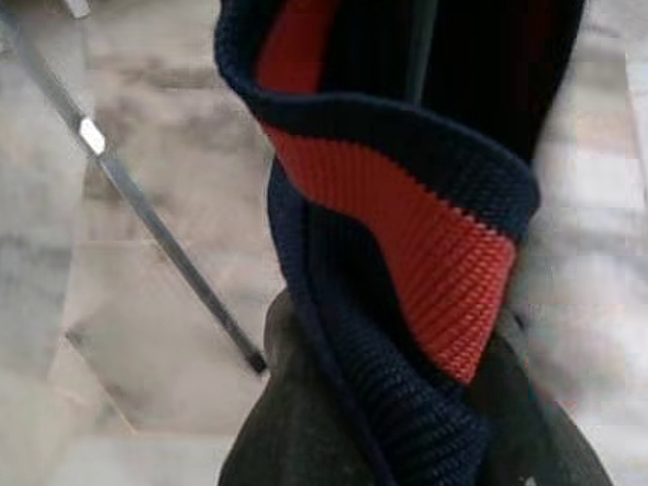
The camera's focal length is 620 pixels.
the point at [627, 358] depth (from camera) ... 79 centimeters.
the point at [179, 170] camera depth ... 103 centimeters.
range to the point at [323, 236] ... 7 centimeters.
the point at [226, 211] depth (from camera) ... 97 centimeters.
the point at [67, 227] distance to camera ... 99 centimeters.
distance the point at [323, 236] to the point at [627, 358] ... 84 centimeters.
